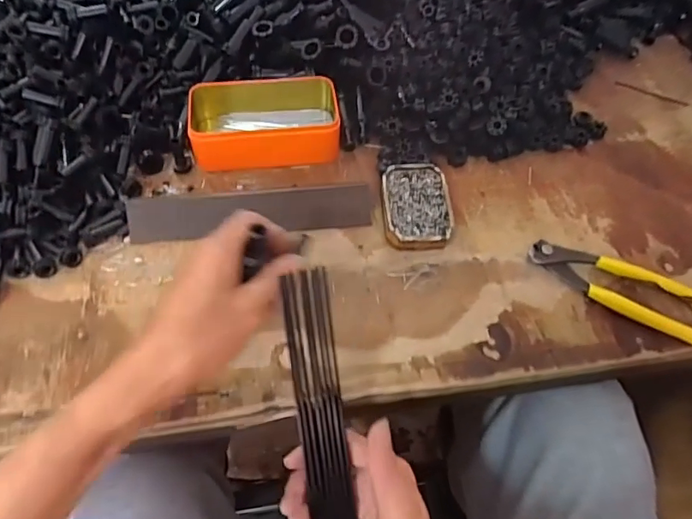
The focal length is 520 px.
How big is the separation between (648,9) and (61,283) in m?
0.718

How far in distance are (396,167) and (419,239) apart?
8.4 cm

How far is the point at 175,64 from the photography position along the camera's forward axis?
0.540 metres

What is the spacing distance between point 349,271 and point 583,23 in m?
0.417

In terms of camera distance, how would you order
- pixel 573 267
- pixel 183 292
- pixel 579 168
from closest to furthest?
pixel 183 292 < pixel 573 267 < pixel 579 168

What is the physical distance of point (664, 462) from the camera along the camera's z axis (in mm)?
564

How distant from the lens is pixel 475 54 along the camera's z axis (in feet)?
1.728

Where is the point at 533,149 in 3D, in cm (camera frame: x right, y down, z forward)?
(19.5, -11.4, 53.5)

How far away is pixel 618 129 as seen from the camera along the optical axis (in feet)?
1.805

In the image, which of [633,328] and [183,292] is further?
[633,328]

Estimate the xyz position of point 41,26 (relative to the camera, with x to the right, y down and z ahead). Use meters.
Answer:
(-0.297, -0.228, 0.502)

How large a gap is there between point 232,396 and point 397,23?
423 millimetres

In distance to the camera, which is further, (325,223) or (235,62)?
(235,62)

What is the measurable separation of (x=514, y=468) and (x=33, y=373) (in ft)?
1.339

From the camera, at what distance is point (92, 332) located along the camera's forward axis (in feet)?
1.365

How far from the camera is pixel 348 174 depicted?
1.688ft

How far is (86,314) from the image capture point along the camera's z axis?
0.423m

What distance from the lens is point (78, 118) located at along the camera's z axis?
488 millimetres

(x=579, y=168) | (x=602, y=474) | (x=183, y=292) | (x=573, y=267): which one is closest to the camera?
(x=183, y=292)

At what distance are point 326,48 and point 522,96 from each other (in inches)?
8.47

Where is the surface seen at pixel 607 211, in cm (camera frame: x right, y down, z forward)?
(25.5, -4.7, 50.3)

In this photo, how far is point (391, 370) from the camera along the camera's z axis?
0.412 meters

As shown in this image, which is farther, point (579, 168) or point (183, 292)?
point (579, 168)
